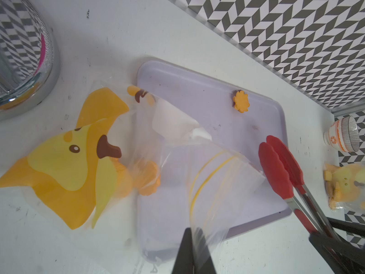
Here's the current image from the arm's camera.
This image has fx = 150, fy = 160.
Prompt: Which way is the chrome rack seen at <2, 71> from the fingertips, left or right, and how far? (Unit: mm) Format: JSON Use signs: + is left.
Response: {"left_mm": 174}

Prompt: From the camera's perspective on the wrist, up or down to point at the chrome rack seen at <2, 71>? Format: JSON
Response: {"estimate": "up"}

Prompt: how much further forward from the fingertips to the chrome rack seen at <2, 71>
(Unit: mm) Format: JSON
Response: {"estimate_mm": 99}

